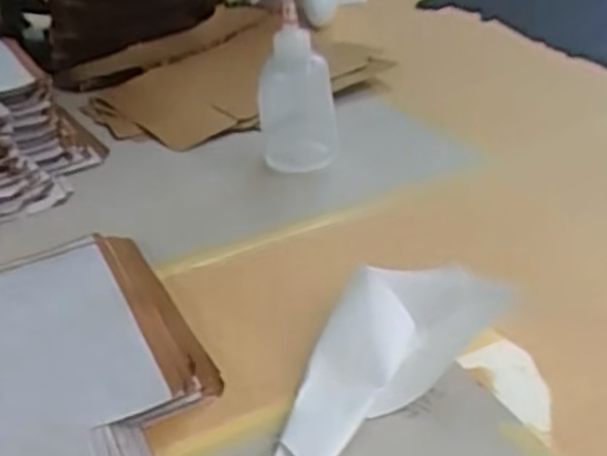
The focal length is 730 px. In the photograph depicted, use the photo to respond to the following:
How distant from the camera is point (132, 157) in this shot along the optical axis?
27.35 inches

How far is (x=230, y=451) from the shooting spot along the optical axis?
0.38 meters

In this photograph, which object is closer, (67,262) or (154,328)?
(154,328)

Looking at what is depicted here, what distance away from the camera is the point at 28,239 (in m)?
0.60

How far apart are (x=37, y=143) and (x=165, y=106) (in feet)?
1.16

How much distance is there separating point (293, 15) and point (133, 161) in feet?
0.68

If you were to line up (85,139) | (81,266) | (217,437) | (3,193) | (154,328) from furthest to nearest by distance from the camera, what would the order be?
(85,139), (3,193), (81,266), (154,328), (217,437)

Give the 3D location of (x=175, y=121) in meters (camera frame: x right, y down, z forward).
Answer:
(-0.168, -0.139, 0.958)

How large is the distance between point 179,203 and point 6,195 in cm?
14.8

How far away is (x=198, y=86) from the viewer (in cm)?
94.6

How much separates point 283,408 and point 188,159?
33.5 centimetres

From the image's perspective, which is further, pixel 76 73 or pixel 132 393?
pixel 76 73

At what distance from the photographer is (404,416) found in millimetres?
390

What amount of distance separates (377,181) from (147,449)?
35.6 centimetres

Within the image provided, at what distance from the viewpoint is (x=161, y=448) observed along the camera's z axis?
0.38 metres

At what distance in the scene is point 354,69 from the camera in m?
0.78

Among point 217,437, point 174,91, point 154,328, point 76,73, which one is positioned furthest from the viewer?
point 174,91

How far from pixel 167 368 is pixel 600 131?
1.486 feet

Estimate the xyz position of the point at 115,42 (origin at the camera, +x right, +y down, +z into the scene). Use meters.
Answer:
(-0.207, -0.205, 0.808)

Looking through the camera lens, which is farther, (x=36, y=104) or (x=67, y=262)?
(x=36, y=104)

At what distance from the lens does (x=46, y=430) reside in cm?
37.7

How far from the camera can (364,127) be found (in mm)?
671

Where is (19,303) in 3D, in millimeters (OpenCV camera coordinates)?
(-185, 49, 473)
